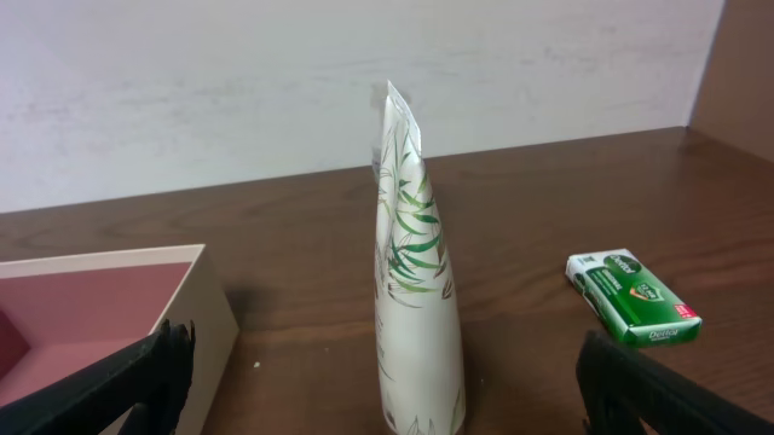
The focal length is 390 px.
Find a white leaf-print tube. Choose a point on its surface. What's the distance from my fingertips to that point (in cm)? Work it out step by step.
Where the fingertips would meet: pixel (382, 359), depth ≈ 9.5 cm
White leaf-print tube: pixel (416, 278), depth ≈ 16.8 cm
Ahead = object depth - fingertip depth = 16.8 - 9.5 = 7.3 cm
Right of the fingertips ≈ 1.4 cm
Down from the fingertips ≈ -0.8 cm
Total distance = √(ahead² + right² + down²) = √(7.3² + 1.4² + (-0.8)²) = 7.5 cm
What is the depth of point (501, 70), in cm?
54.7
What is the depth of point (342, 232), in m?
0.456
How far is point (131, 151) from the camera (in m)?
0.562
